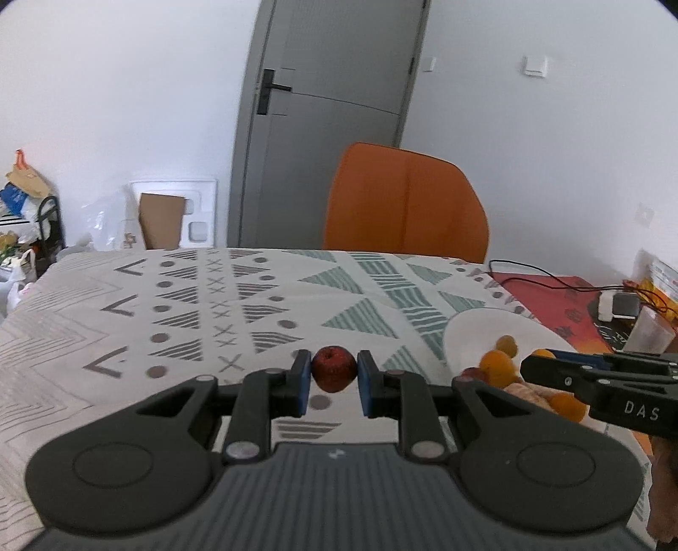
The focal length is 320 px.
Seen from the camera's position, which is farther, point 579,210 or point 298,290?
point 579,210

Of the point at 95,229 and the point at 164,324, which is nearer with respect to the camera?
the point at 164,324

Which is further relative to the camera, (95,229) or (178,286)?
(95,229)

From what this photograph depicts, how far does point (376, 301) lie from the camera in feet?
1.222

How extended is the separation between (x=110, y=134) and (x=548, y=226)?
1.865 m

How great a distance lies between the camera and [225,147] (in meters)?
1.359

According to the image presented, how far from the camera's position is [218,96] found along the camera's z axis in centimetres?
121.4

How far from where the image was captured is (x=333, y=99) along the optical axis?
1.388 meters

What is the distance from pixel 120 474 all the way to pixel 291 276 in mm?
348

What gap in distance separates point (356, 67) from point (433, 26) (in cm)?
51.3

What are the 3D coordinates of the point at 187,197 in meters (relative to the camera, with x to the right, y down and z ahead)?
(-0.734, -0.426, 1.398)

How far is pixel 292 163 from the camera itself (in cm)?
150.2

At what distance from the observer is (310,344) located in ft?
0.931

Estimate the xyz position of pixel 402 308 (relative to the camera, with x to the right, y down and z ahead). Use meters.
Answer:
(0.079, 0.030, 0.368)

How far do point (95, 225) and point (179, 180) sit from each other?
47.6cm

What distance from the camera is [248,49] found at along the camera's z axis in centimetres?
113.1

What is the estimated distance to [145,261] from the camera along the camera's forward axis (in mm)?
353
